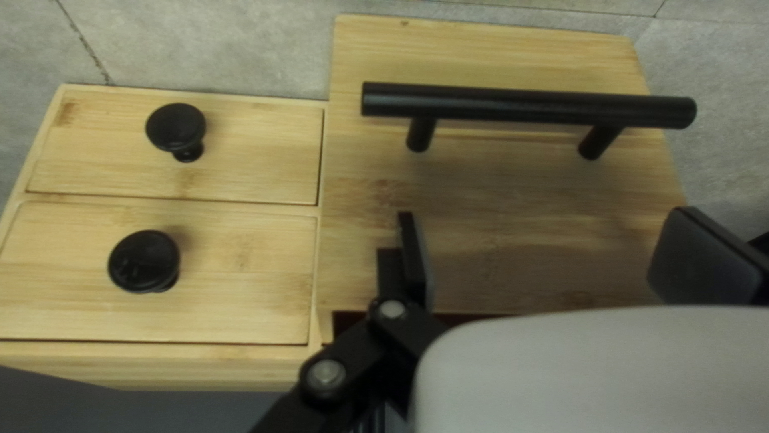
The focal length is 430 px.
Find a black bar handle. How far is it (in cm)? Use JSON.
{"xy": [520, 104], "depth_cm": 15.3}
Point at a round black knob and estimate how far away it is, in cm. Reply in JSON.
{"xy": [176, 127], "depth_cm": 22.8}
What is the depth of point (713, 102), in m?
0.285
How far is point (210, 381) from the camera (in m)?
0.301
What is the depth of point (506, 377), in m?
0.072
